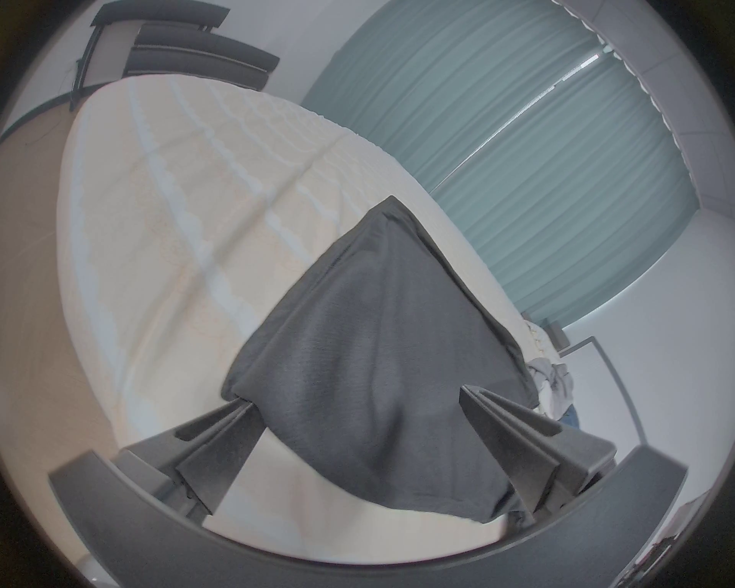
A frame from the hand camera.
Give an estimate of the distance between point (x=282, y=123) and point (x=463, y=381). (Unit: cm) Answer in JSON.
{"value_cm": 54.2}
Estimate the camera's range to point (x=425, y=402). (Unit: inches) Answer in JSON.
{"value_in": 6.3}
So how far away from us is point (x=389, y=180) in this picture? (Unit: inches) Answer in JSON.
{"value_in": 22.0}
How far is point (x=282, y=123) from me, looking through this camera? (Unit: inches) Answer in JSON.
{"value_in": 11.9}
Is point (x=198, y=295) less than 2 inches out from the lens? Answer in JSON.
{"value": false}
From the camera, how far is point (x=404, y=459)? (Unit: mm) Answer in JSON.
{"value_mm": 116}
